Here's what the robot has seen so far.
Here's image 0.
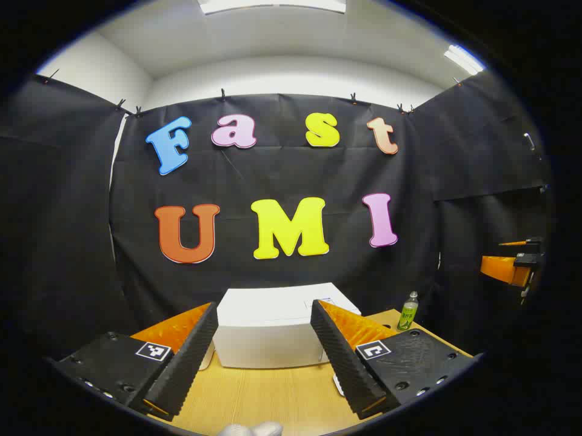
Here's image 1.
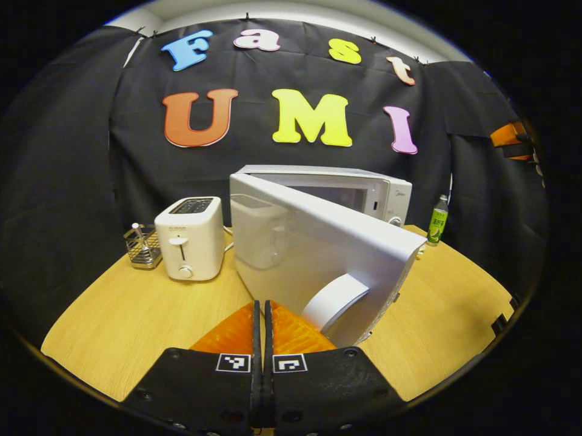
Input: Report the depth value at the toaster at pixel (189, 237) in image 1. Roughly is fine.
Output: ~34cm
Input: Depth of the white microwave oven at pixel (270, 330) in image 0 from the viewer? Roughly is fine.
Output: ~42cm
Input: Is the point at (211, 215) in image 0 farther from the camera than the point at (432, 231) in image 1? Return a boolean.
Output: true
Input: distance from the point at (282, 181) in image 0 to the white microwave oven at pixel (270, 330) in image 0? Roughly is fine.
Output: ~71cm
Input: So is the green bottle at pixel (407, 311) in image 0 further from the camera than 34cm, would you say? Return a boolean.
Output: true
